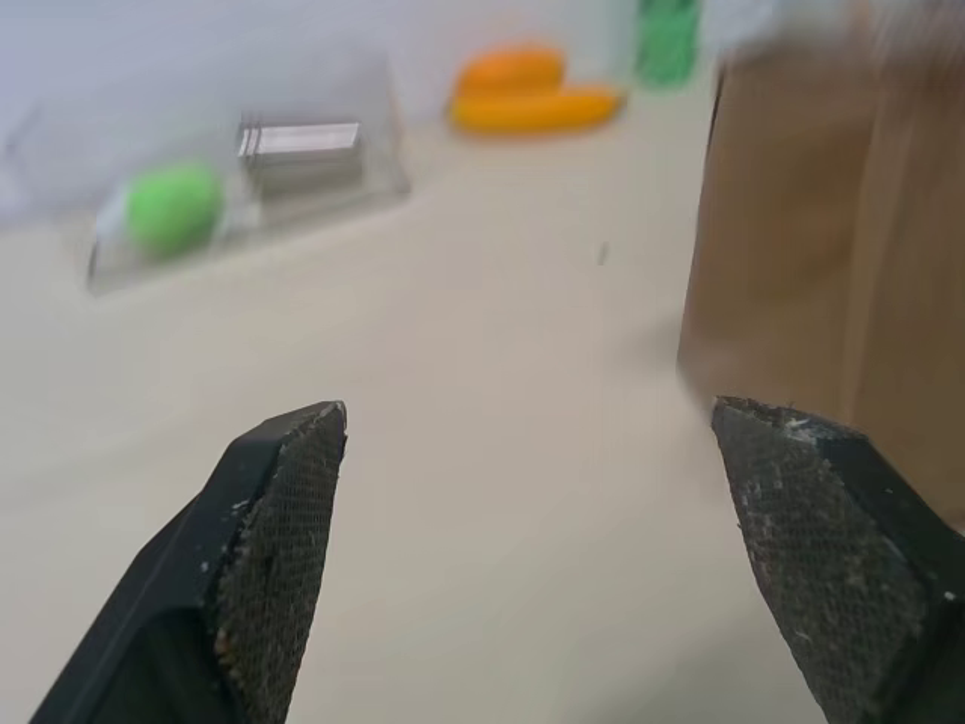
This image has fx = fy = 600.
required jaw opening for the green ball at 175,202 (centimeters):
6.7
the green ball at 175,202 camera depth (centimeters):
42.6
